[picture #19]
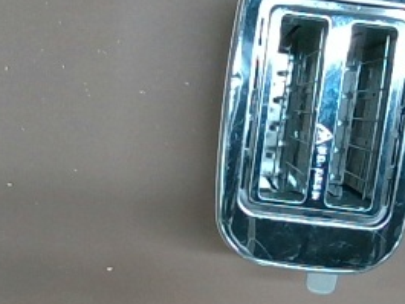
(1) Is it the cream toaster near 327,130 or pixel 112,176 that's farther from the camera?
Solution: pixel 112,176
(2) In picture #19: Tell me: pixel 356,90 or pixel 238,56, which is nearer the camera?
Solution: pixel 238,56
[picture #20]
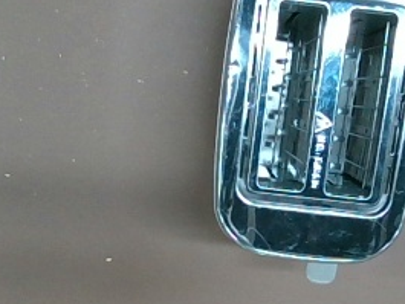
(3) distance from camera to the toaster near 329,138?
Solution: 447 mm
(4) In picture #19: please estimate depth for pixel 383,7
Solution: 439 mm
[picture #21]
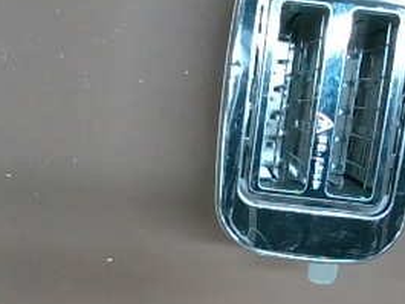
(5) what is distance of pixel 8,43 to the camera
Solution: 629 mm
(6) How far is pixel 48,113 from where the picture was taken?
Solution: 634 mm
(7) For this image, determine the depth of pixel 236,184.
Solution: 453 mm
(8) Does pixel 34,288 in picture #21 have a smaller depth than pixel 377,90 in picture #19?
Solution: no
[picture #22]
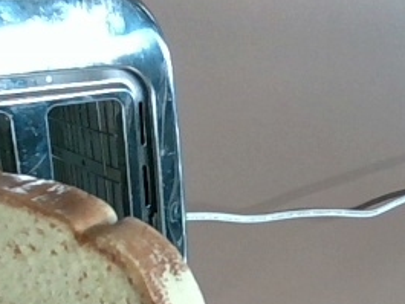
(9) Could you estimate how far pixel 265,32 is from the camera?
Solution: 541 mm
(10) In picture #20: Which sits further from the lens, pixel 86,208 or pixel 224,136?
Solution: pixel 86,208
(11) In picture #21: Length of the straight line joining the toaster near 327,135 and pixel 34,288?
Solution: 385 mm
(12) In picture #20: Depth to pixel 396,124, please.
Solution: 445 mm
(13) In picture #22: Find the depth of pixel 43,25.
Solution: 253 mm
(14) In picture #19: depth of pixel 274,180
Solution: 462 mm
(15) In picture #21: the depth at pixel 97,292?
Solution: 650 mm
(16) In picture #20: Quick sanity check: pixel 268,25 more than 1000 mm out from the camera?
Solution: no
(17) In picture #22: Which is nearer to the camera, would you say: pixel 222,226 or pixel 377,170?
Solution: pixel 222,226
